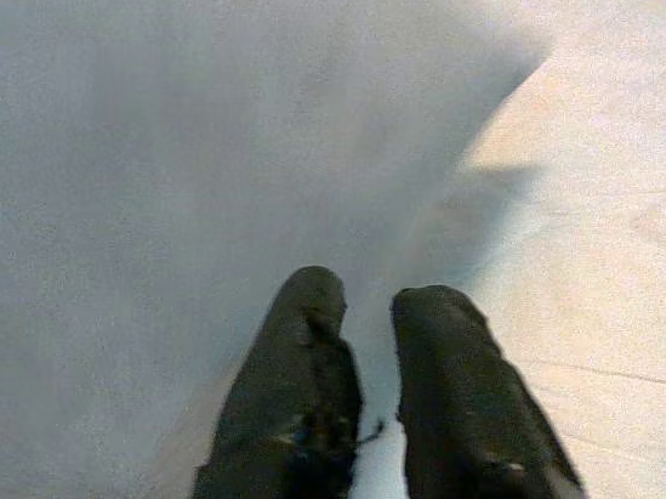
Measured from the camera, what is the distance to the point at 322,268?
9.9 cm

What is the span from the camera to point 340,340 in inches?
2.99

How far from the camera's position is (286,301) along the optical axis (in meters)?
0.082

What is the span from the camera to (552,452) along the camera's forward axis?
6.2 cm

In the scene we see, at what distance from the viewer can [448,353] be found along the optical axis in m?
0.069

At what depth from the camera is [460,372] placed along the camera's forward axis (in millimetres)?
67

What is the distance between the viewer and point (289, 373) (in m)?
0.065

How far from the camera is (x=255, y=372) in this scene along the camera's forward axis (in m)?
0.067
